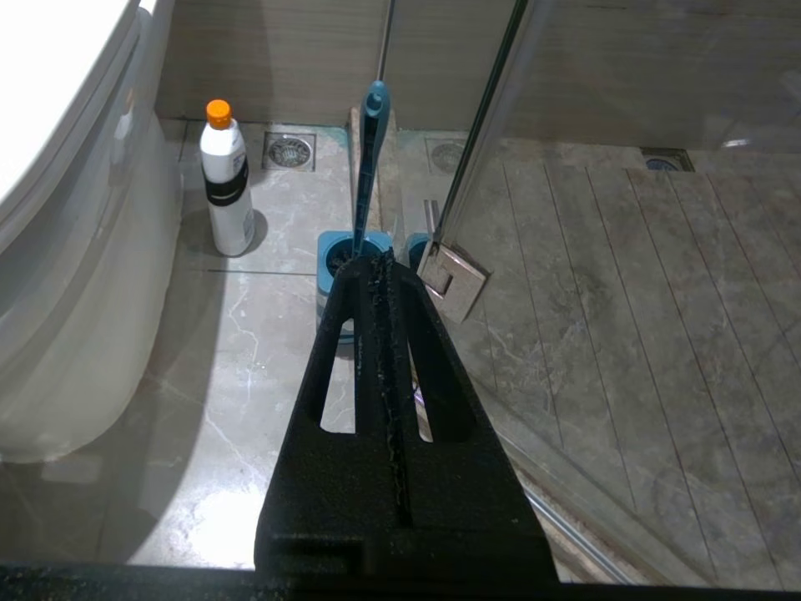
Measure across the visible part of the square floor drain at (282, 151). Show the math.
True size ≈ 8.4 cm
Edge pixels: (265, 150), (314, 153)
Apparent size = sqrt((314 - 265)^2 + (153 - 150)^2) = 49 px
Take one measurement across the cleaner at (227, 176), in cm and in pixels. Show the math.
True size ≈ 5.7 cm
Edge pixels: (205, 180), (248, 174)
Apparent size = sqrt((248 - 205)^2 + (180 - 174)^2) = 43 px
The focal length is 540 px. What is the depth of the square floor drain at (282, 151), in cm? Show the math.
Distance from the camera = focal length * true size / apparent size = 540 * 8.4 / 49 = 92.6 cm
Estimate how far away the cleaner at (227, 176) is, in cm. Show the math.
Distance from the camera = focal length * true size / apparent size = 540 * 5.7 / 43 = 71.6 cm
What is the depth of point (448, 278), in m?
0.505
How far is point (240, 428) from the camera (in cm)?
68.9
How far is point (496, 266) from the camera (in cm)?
45.9
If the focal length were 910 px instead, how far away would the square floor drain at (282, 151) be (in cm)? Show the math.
Distance from the camera = focal length * true size / apparent size = 910 * 8.4 / 49 = 156.0 cm
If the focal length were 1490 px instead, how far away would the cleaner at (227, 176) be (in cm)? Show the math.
Distance from the camera = focal length * true size / apparent size = 1490 * 5.7 / 43 = 197.5 cm
